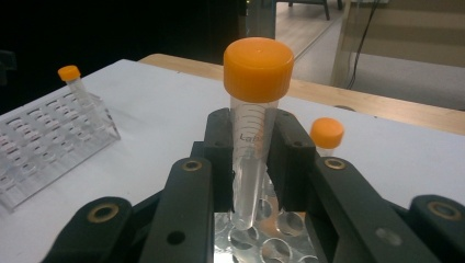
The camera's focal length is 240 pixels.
Edge to edge, the orange cap @ (327, 132) spans 2 centimeters.
